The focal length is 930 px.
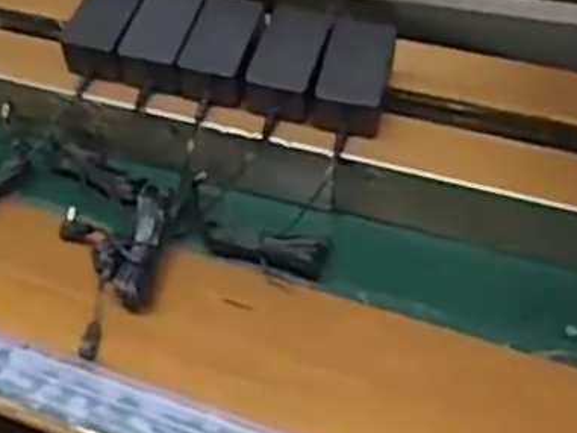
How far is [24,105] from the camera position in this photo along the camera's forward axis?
66.0 cm

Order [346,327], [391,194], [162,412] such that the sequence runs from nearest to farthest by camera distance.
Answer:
[162,412], [346,327], [391,194]

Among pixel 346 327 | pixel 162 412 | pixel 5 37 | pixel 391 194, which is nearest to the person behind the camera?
pixel 162 412

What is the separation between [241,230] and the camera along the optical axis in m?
0.609

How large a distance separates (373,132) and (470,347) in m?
0.146

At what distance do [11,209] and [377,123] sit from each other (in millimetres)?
250

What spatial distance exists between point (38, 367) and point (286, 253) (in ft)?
0.538

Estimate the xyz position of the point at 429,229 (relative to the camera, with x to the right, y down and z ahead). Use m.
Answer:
(0.091, 0.008, 0.618)

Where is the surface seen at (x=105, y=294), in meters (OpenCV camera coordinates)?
(-0.110, 0.047, 0.556)

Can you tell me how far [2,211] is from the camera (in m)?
0.610

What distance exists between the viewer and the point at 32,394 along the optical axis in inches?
20.41

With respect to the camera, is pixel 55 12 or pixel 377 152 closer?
pixel 377 152

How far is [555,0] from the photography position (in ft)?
2.071

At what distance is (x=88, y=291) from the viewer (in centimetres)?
55.7

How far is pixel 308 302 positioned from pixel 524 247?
14.4 cm

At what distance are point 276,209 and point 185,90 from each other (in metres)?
0.100

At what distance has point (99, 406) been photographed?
20.21 inches

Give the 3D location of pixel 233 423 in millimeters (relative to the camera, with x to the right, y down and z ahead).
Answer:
(-30, 111, 513)

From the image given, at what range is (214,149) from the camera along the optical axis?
60.4 cm

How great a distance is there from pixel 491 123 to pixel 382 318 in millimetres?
154

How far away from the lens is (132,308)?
0.555 meters

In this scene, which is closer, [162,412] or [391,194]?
[162,412]

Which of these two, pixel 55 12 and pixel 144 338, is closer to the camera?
pixel 144 338
